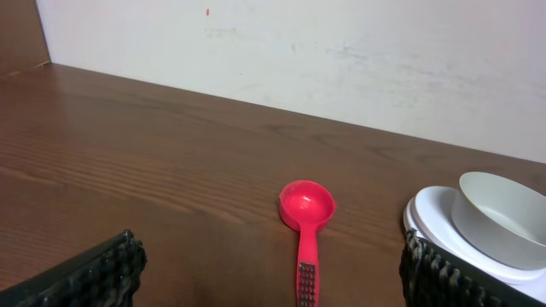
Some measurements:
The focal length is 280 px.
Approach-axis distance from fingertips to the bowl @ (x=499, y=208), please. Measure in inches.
8.2 in or so.
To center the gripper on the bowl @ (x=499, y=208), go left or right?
Right, I think.
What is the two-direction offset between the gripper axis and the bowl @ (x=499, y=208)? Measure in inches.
Move the gripper 11.1 in right and 5.5 in down.
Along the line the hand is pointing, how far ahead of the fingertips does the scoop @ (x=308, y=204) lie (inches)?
Approximately 8.1 in.
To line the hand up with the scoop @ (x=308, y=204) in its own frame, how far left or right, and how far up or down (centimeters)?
You'd move 4.1 cm right and 13.2 cm down.
